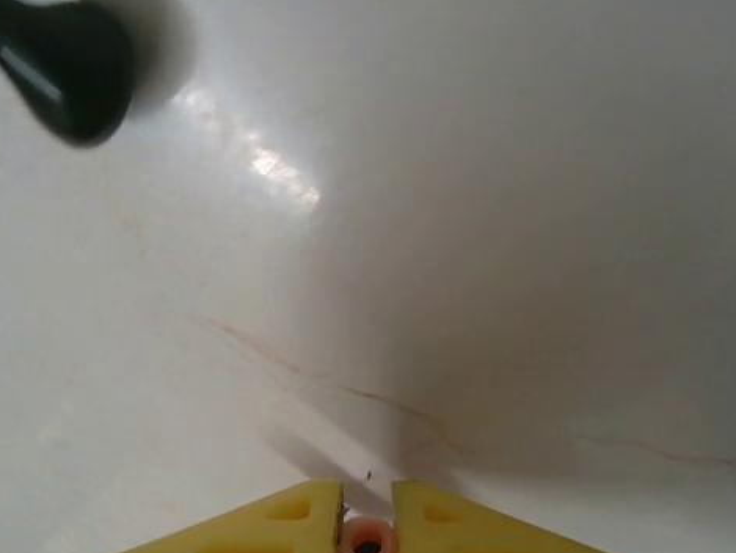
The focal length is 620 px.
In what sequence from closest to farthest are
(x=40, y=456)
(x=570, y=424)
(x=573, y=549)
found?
(x=573, y=549) → (x=570, y=424) → (x=40, y=456)

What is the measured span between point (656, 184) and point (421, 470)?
2.31 inches

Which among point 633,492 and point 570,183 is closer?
point 570,183

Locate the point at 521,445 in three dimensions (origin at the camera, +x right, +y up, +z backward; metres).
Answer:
(0.023, -0.026, -0.094)

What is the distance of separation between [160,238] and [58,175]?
0.053 ft

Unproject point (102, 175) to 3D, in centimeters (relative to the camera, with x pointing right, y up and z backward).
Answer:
(-3.6, 1.4, -8.3)

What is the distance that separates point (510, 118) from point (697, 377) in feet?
0.141

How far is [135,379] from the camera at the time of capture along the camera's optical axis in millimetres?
105

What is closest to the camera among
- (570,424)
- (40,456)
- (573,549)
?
(573,549)

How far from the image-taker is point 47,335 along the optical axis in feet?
0.339

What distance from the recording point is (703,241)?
0.070 metres

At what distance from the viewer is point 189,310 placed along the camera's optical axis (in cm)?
9.3

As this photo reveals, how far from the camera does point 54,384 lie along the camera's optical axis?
0.110m

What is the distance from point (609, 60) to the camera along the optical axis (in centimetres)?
6.2

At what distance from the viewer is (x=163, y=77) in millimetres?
73

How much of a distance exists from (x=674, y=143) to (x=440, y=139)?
2.5cm

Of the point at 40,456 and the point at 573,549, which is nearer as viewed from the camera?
the point at 573,549

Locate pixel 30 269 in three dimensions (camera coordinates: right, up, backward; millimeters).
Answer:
(-53, 1, -96)

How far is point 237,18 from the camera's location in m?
0.068

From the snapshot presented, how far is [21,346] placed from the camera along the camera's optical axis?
0.349 ft

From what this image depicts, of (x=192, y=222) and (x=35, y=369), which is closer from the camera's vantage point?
(x=192, y=222)

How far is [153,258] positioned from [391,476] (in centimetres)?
5.3

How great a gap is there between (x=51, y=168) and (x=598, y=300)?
0.075 meters
